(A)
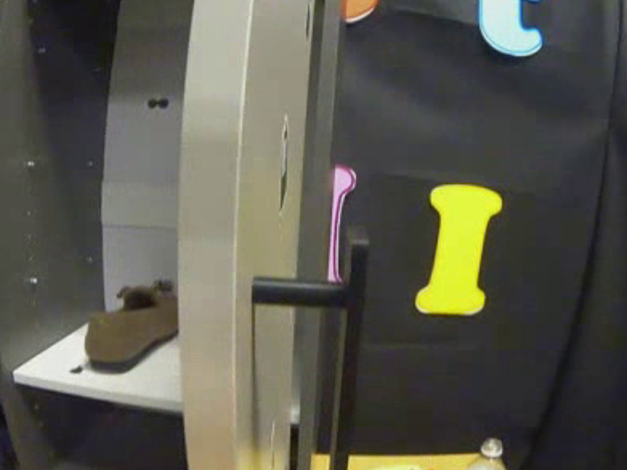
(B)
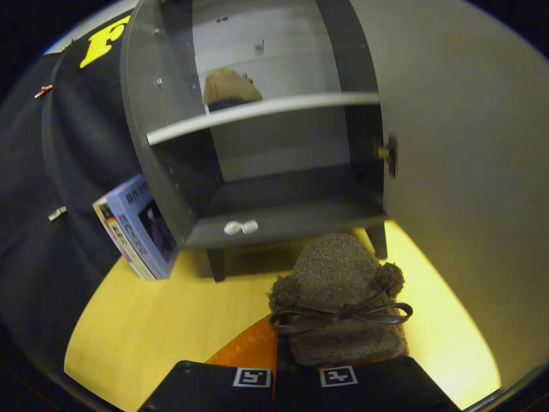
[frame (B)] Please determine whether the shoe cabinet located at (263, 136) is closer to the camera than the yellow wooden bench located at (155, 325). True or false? false
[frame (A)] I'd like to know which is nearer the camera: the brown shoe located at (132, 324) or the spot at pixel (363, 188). brown shoe located at (132, 324)
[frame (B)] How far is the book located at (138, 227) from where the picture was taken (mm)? 373
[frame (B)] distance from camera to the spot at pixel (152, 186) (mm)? 284
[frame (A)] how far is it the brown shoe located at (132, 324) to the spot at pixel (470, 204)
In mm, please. 648
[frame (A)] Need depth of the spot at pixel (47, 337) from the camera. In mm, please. 607
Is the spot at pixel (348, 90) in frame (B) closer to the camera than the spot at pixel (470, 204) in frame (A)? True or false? true
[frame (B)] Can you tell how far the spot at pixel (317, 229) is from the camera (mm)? 298
